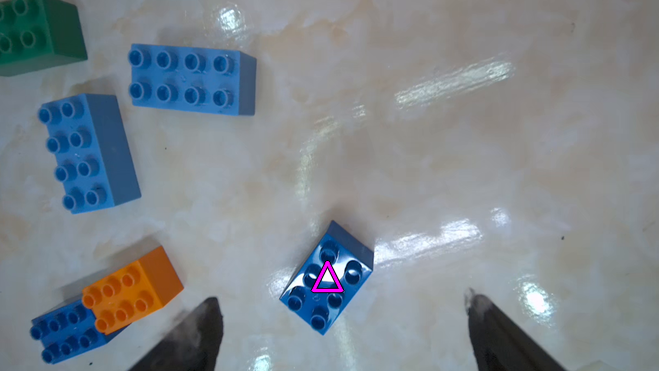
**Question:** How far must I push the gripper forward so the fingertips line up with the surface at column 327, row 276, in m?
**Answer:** About 0.047 m.

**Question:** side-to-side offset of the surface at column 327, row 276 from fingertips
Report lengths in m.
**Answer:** Roughly 0.009 m left.

